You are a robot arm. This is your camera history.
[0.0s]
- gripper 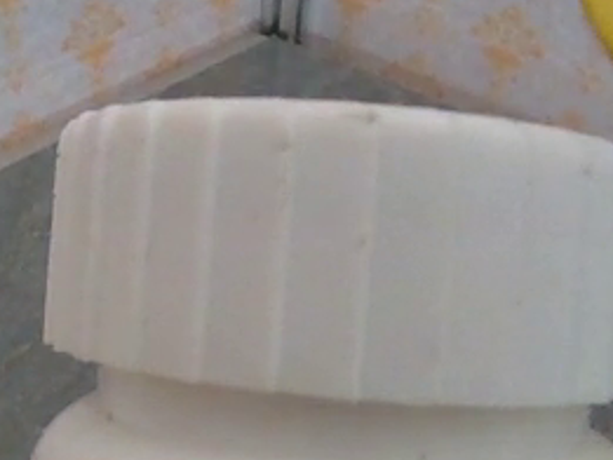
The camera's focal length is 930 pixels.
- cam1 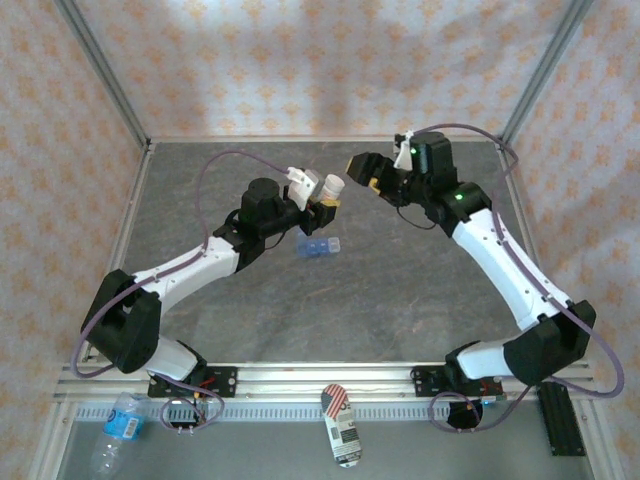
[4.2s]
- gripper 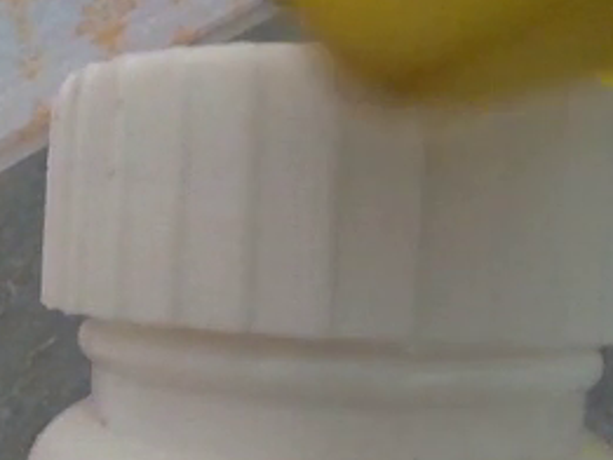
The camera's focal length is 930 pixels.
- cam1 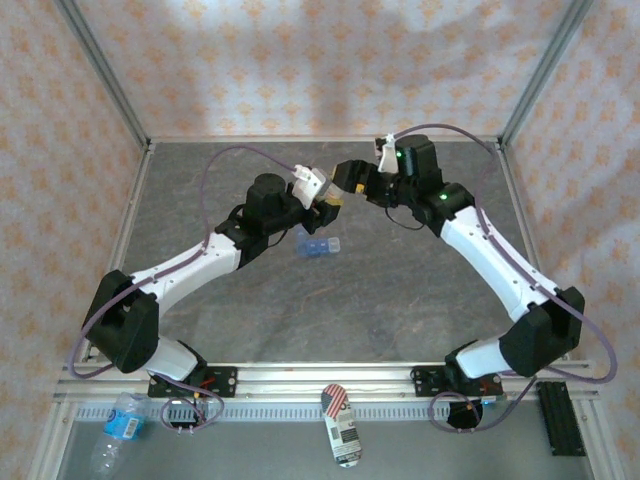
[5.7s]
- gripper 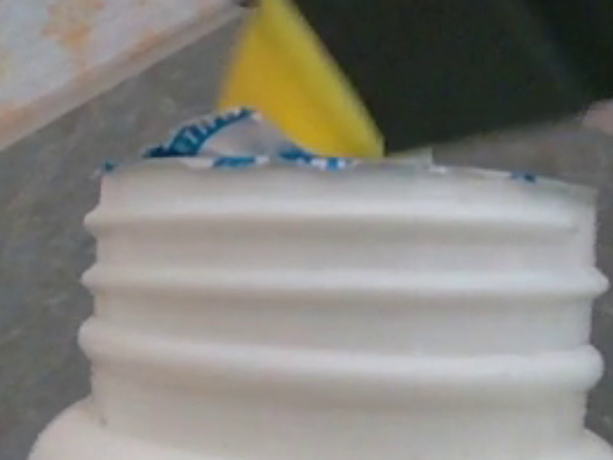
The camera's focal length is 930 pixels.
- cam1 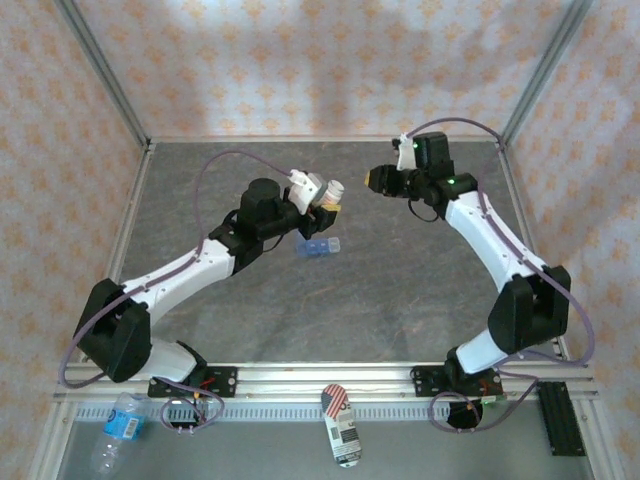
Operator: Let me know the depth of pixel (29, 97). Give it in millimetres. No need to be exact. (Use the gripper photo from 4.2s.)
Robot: 624 millimeters or so.
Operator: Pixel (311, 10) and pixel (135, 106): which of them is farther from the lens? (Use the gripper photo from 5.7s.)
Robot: I think pixel (135, 106).
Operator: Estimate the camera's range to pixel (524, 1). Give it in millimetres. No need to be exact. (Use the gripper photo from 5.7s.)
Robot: That's 151 millimeters.
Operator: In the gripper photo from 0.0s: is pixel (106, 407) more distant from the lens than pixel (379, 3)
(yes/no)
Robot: No.
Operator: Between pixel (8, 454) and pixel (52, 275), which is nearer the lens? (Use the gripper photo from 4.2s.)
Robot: Pixel (52, 275) is closer.
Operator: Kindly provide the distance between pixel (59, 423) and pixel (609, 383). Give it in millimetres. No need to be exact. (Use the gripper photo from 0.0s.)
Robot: Approximately 39 millimeters.
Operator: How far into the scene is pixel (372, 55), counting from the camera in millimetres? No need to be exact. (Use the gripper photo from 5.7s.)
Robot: Somewhere near 157 millimeters.
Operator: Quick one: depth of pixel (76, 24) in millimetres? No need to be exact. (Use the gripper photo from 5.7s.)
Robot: The camera is 671 millimeters from pixel (76, 24).
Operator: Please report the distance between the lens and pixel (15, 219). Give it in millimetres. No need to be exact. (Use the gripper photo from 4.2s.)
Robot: It's about 533 millimeters away.
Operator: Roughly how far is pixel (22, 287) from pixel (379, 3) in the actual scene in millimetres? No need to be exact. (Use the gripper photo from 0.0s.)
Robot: That's roughly 416 millimeters.
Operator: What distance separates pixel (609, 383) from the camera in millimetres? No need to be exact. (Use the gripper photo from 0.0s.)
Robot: Roughly 63 millimeters.
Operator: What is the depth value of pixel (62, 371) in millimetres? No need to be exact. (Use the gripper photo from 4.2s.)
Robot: The depth is 440 millimeters.
